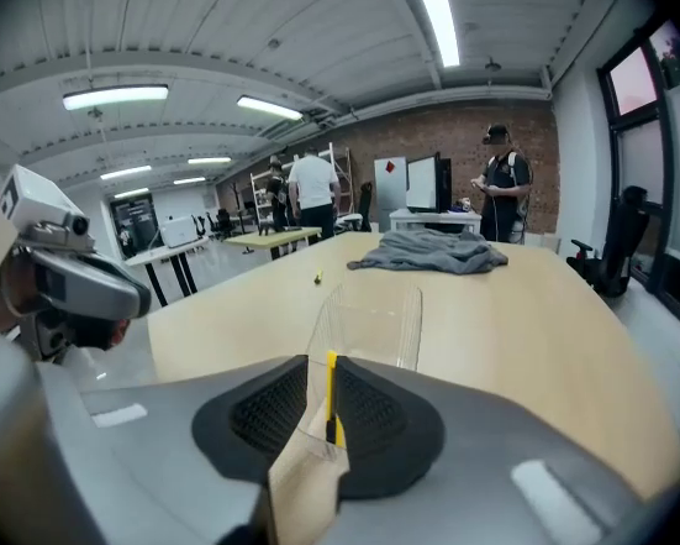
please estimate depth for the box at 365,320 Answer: Approximately 209 millimetres.
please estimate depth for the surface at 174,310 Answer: Approximately 383 millimetres.
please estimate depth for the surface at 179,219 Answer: Approximately 1504 millimetres.
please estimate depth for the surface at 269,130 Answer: Approximately 3644 millimetres.
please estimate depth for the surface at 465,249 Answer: Approximately 485 millimetres.
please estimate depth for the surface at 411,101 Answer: Approximately 2426 millimetres.
